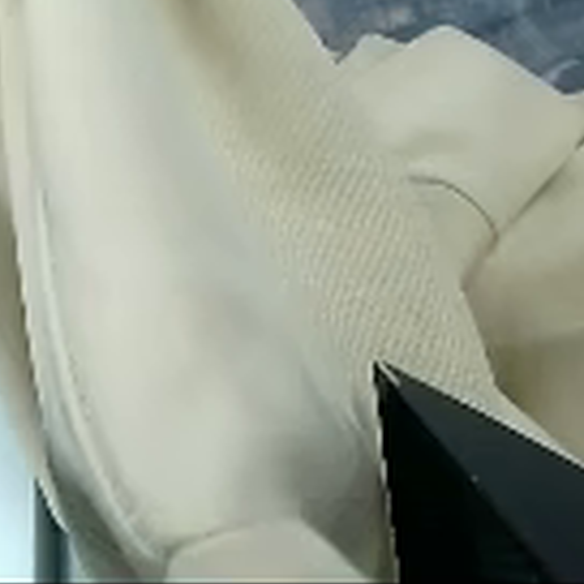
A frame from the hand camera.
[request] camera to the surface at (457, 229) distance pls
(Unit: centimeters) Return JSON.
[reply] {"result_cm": 39.8}
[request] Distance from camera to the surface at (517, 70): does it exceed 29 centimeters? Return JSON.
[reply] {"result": true}
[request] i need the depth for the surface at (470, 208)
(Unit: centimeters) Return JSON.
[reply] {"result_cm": 40.3}
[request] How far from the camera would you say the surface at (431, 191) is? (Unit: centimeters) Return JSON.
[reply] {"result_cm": 40.5}
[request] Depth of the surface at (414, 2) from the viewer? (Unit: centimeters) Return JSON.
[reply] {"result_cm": 53.1}
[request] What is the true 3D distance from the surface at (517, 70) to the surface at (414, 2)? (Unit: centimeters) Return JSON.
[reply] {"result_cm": 10.2}
